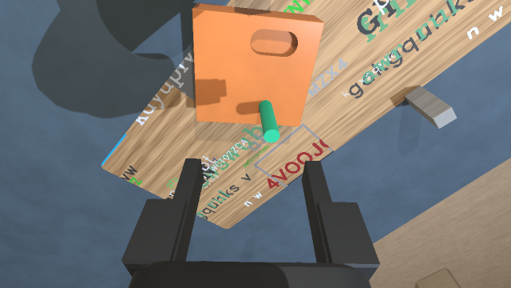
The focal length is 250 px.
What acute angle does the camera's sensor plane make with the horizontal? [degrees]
37

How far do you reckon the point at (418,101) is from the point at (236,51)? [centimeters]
23.6

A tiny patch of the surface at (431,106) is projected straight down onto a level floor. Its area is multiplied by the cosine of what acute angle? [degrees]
90

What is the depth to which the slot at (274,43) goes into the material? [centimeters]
1.1

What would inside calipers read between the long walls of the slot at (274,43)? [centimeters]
2.4

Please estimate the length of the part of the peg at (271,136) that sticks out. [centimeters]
6.1

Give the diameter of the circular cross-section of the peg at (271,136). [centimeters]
1.5

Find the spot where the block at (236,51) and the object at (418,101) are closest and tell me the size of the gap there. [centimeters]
14.6

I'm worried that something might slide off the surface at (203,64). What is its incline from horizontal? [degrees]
0

